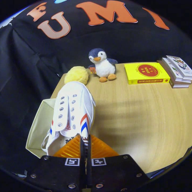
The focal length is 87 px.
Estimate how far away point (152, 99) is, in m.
0.33
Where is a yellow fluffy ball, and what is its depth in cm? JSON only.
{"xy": [76, 74], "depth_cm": 50.4}
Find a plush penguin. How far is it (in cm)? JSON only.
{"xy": [102, 65], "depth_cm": 46.0}
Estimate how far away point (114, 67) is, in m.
0.48
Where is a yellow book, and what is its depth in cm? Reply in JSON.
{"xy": [146, 73], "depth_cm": 38.8}
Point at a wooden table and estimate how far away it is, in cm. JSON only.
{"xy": [146, 120], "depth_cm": 29.3}
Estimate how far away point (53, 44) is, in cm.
65.0
